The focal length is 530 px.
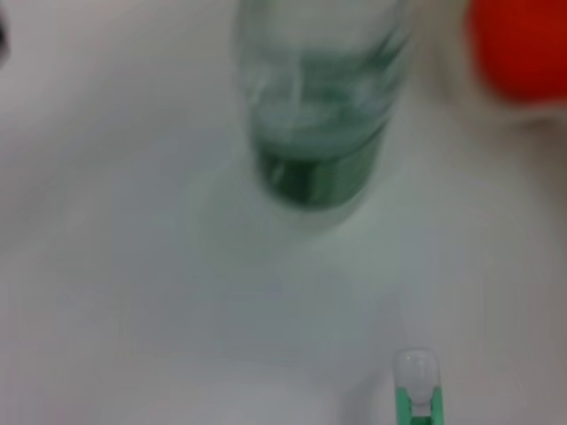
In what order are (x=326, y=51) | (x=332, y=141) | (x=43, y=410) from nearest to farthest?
1. (x=326, y=51)
2. (x=332, y=141)
3. (x=43, y=410)

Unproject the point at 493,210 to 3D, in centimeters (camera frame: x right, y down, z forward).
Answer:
(10.2, -0.2, 26.9)

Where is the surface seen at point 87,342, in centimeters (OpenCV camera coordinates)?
(-9.7, 6.1, 25.8)

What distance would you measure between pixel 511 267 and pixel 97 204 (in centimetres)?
20.9

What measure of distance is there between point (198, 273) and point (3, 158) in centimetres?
12.4

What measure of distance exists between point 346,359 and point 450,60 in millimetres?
168

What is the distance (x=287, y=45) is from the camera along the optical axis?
166mm

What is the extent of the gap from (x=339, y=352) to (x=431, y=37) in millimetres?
177

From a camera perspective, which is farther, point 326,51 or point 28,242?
point 28,242

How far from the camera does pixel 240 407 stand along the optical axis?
0.807 feet

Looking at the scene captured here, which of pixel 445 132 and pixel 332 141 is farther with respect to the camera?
pixel 445 132

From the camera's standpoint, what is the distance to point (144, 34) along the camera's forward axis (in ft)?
1.003

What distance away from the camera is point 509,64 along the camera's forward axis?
0.261m

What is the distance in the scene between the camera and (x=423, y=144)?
11.02 inches

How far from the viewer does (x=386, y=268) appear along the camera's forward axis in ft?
0.860

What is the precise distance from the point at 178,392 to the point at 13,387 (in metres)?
0.078

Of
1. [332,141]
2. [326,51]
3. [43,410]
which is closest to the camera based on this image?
[326,51]

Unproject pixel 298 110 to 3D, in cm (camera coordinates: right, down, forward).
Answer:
(0.3, -3.6, 18.7)

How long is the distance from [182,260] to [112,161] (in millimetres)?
67

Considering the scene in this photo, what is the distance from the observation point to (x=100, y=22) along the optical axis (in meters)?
0.309

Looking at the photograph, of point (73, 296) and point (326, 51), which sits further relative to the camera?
point (73, 296)

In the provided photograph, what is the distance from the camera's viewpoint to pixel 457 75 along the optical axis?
29.0 centimetres

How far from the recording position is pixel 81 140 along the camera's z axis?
11.39 inches
